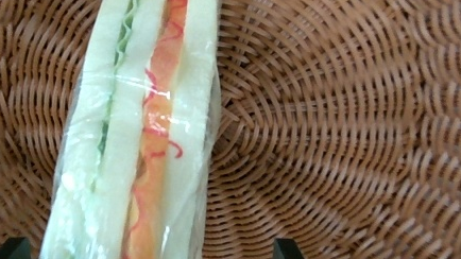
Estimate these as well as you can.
[INFO] the round reddish-brown wicker basket at 354,66 L/R of the gripper: Right.
[INFO] forward distance from the fingertips along the approach axis to the round reddish-brown wicker basket at 354,66: 4.9cm.
[INFO] the sandwich at 146,171 lateral position vs fingertips: Left: 0.1cm.
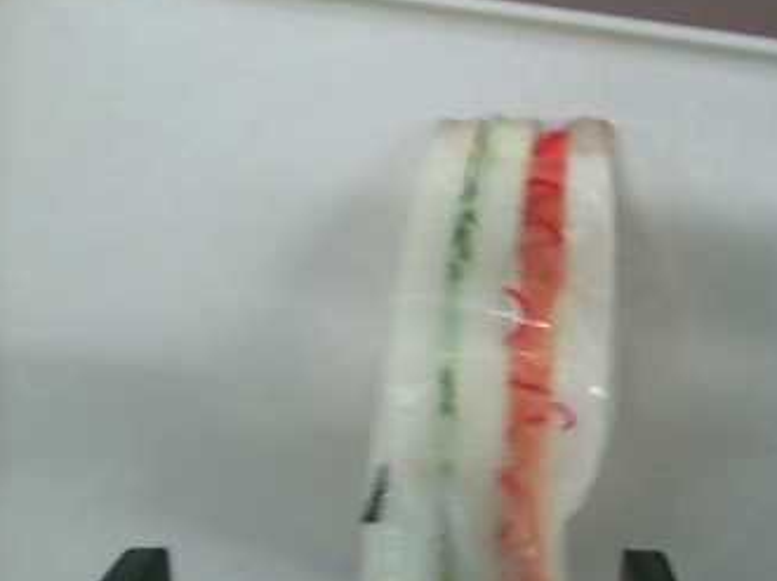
[INFO] the cream tray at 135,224 L/R of the gripper: Left.
[INFO] forward distance from the fingertips along the approach axis to the sandwich: 3.5cm.
[INFO] the sandwich lateral position vs fingertips: Right: 1.8cm.
